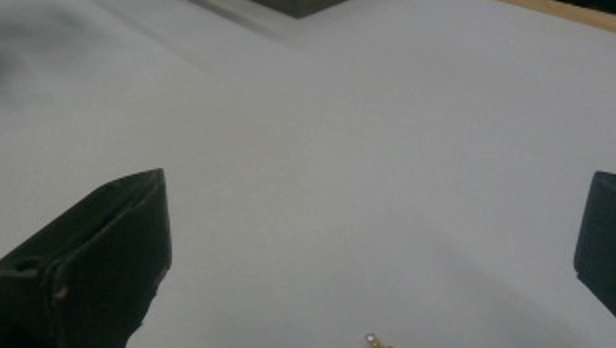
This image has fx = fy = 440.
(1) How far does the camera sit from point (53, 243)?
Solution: 6.4 cm.
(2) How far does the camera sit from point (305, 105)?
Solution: 27.6 cm.
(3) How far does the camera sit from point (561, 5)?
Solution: 38.5 cm.
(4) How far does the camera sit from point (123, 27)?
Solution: 38.6 cm.
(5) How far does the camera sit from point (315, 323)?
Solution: 16.4 cm.
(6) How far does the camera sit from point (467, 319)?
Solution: 16.0 cm.
